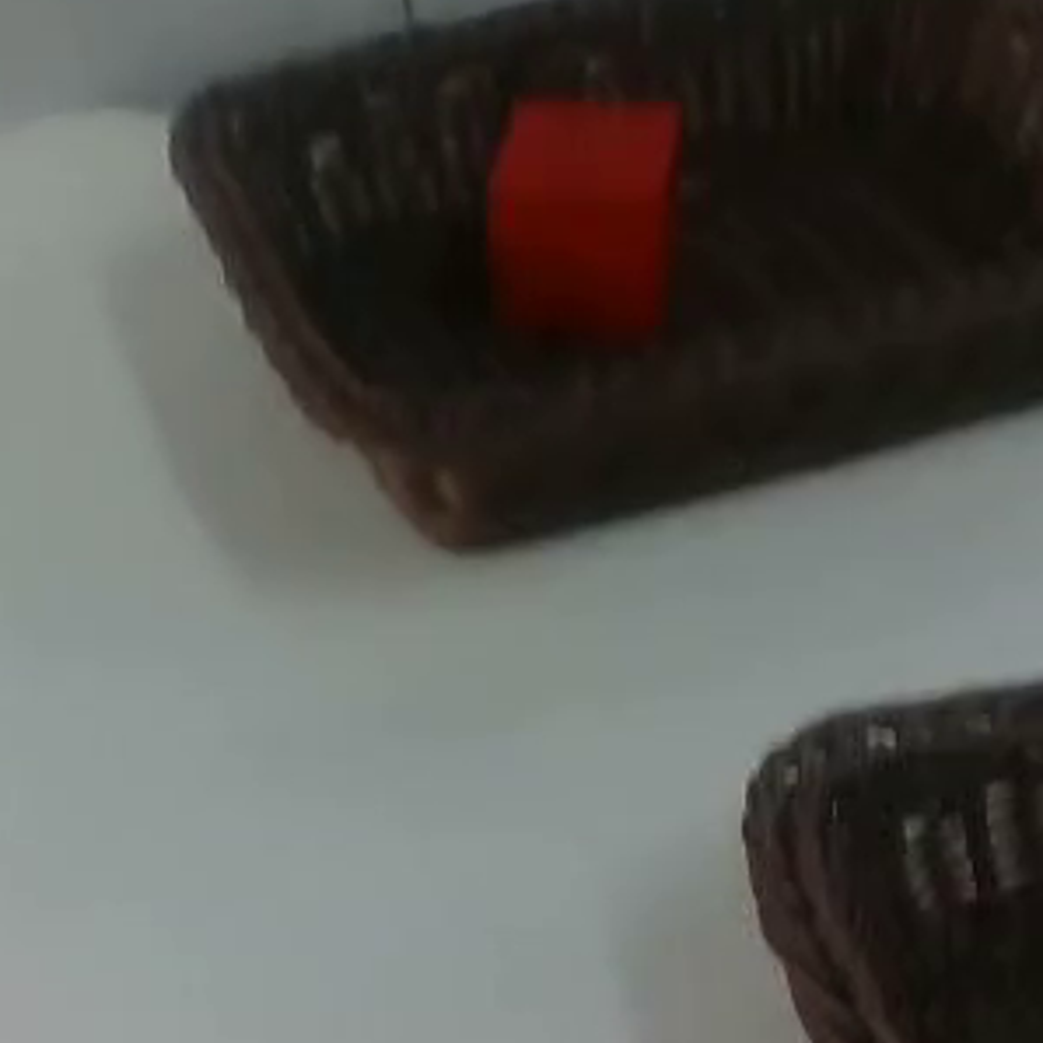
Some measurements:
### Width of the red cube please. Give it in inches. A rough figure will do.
2 in

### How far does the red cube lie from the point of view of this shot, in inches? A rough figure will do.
24 in

